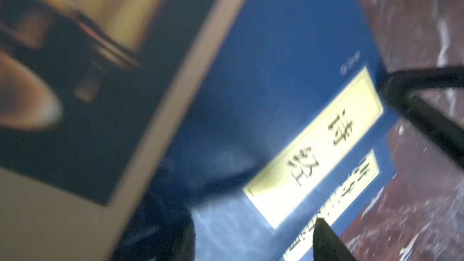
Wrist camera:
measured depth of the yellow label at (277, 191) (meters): 0.111
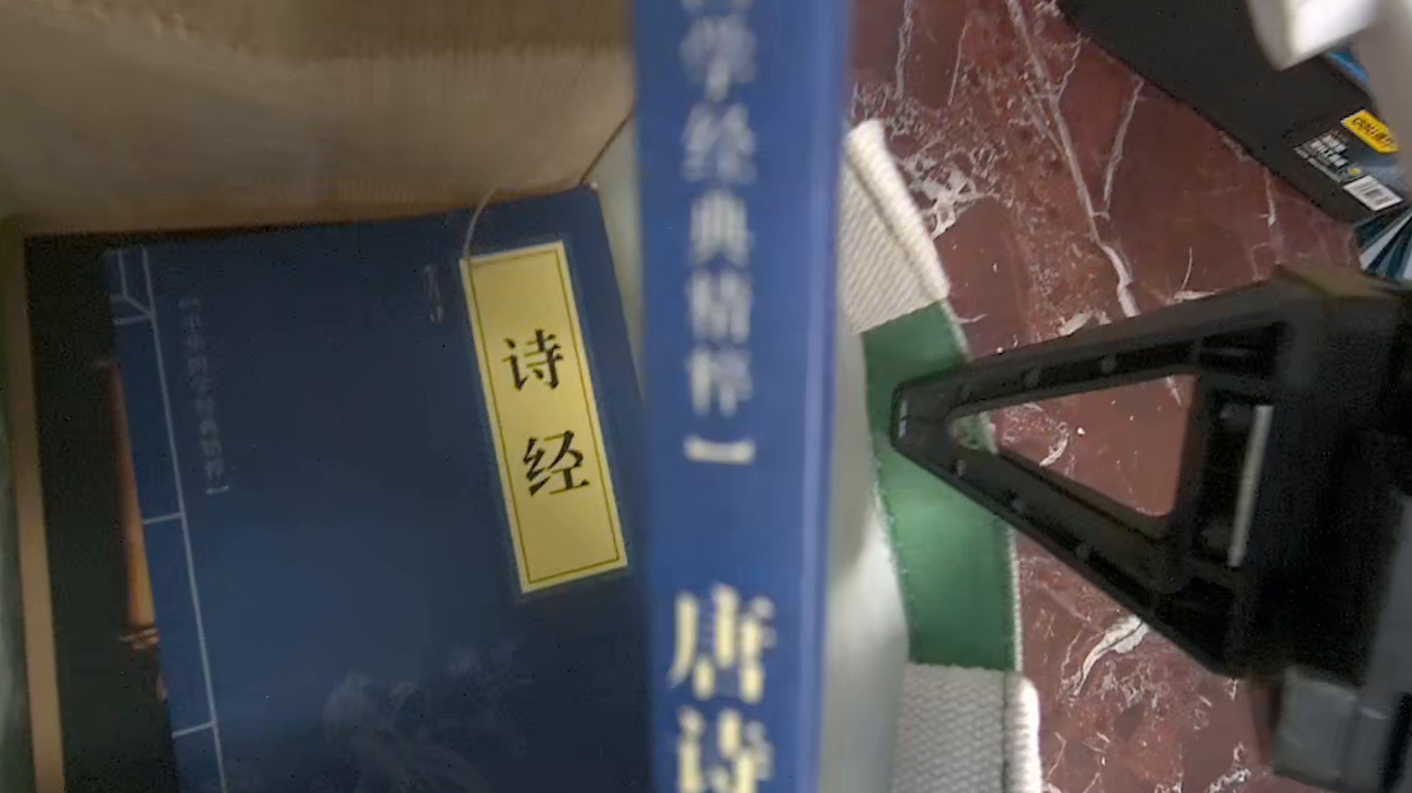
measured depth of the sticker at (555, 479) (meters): 0.233
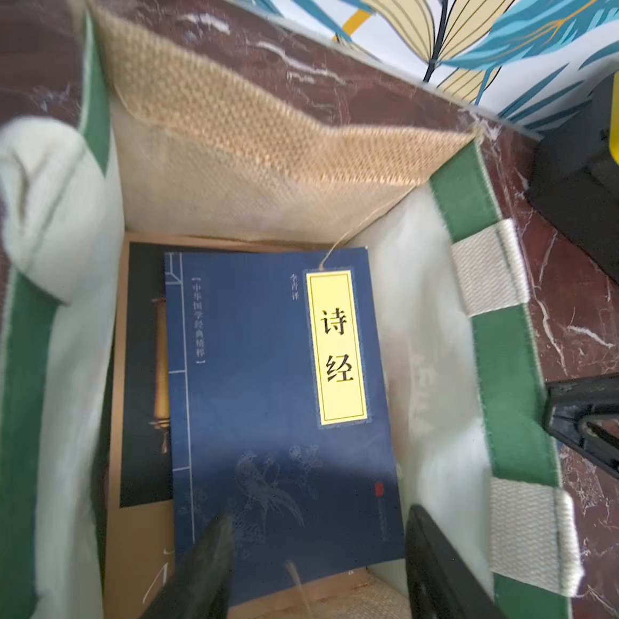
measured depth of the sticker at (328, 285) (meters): 0.237
